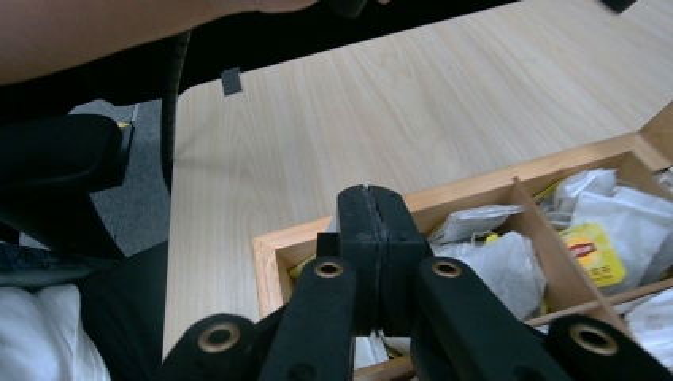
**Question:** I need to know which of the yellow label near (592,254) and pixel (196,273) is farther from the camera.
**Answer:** Pixel (196,273), by depth.

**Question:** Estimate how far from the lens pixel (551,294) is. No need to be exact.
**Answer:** Around 176 mm.

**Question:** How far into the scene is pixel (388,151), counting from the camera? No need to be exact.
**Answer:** Maybe 311 mm.

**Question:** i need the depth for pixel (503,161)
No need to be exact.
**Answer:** I'd estimate 288 mm.

